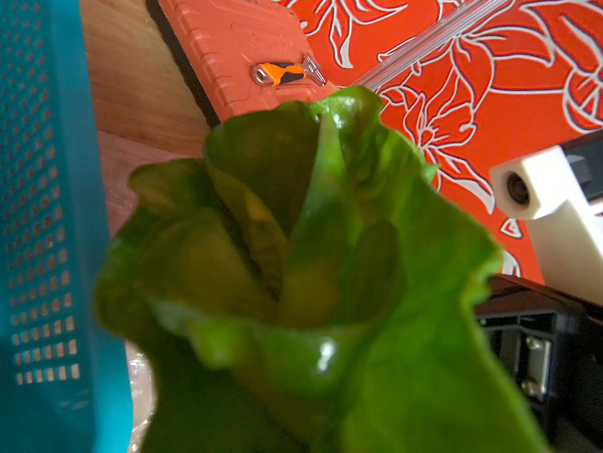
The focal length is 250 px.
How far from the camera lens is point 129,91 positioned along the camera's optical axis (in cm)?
26.5

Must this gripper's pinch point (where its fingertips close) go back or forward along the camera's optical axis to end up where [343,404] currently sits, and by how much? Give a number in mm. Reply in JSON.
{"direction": "back", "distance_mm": 28}

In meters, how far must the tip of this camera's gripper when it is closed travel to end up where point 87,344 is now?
0.106

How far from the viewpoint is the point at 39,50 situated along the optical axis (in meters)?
0.151

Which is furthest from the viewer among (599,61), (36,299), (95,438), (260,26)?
(599,61)

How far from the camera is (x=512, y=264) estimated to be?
1.616 feet

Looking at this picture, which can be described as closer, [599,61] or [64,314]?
[64,314]

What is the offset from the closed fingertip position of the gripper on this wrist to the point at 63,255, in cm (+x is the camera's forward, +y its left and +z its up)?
(3.9, 12.6, 3.4)

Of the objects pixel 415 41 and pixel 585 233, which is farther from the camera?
pixel 415 41

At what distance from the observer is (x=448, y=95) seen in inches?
22.13

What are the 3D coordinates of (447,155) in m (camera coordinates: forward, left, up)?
(0.566, -0.341, 0.155)

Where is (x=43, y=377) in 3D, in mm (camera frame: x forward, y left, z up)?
(144, 137, -75)

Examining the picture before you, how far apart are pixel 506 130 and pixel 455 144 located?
0.310 feet

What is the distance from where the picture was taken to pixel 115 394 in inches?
4.82

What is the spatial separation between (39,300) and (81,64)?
0.418 feet

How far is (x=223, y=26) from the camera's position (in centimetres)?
31.1

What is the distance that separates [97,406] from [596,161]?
0.893 ft

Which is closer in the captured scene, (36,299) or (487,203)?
(36,299)

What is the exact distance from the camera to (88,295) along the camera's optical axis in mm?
127

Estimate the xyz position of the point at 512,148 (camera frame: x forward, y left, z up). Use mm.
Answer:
(486, -428, 147)

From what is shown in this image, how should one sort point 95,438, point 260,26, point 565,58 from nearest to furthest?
point 95,438 → point 260,26 → point 565,58

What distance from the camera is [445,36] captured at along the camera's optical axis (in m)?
0.553

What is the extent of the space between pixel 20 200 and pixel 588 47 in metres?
0.775

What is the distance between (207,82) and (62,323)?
0.253 m

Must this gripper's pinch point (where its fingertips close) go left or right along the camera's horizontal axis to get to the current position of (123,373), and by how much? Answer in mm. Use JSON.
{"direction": "left", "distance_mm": 89}

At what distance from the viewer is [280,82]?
1.158ft
